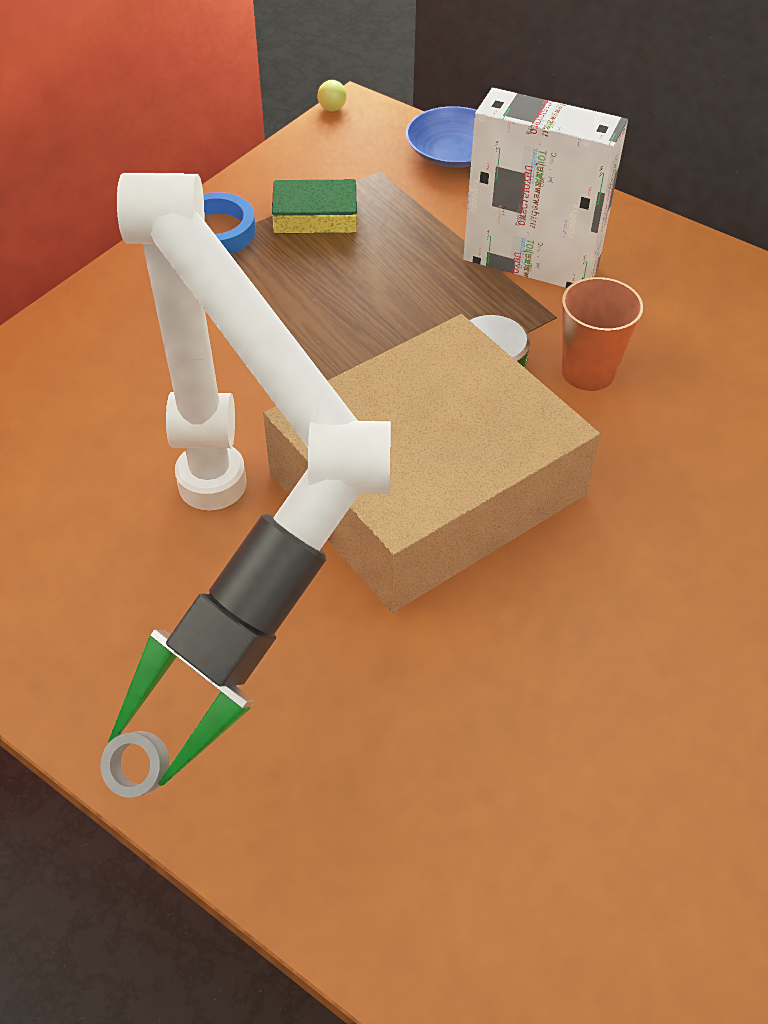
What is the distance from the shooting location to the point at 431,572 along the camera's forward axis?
106.3 centimetres

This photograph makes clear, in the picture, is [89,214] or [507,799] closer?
[507,799]

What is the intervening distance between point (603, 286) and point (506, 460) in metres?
0.292

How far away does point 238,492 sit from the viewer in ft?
3.760

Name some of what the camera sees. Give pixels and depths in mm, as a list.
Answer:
- ball [332,95]: 1591 mm

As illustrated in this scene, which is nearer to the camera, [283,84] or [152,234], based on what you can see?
[152,234]

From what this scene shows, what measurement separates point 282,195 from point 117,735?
2.761ft

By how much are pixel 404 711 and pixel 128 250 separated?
75.0cm

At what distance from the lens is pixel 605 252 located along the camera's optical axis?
1422 mm

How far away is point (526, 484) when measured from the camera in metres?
1.064

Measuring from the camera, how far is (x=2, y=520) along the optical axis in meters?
1.137

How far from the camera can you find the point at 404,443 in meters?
1.080

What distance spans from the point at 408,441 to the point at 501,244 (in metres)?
0.405

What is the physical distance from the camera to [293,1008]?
166.9 cm

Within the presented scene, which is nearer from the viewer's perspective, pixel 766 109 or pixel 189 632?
pixel 189 632

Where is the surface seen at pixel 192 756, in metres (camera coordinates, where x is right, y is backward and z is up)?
(-0.141, -0.812, -0.181)

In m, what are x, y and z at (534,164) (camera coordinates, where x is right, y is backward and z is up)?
(0.173, -1.264, 0.400)

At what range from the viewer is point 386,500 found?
1034 millimetres
